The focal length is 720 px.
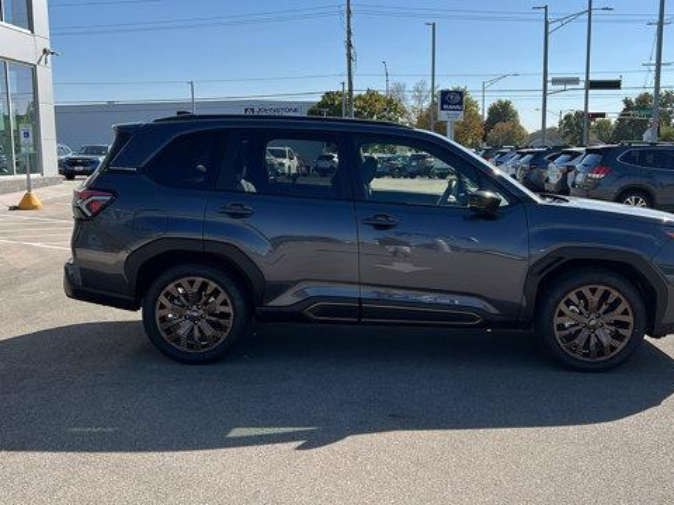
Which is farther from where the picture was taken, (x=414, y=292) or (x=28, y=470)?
(x=414, y=292)

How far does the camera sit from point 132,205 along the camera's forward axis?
5.53 metres

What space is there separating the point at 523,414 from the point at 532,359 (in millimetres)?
1214

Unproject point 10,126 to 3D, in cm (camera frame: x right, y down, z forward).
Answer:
(-1011, -390, 2298)

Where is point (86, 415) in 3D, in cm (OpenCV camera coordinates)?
(-155, 102, 457)

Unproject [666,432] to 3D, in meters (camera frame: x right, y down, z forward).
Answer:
(1.97, 1.08, 4.20)

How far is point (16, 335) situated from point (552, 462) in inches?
189

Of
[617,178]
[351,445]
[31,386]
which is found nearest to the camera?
[351,445]

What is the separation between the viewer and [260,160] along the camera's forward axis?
5544mm

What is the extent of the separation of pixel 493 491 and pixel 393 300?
2.00 metres

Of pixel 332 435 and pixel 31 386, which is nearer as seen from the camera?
pixel 332 435

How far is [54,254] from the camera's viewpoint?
11024 mm

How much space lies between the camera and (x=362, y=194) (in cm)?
535

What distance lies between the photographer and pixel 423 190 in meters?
5.36

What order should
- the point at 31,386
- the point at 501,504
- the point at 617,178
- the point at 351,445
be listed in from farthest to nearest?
the point at 617,178 → the point at 31,386 → the point at 351,445 → the point at 501,504

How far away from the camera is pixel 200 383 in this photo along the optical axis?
16.9 ft

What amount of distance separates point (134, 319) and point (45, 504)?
3683 mm

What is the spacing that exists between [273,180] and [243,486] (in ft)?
8.24

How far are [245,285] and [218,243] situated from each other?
40cm

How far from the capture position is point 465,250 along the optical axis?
5185 mm

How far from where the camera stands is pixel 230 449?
4.07m

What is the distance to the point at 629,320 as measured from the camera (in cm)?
525

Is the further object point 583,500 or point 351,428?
point 351,428
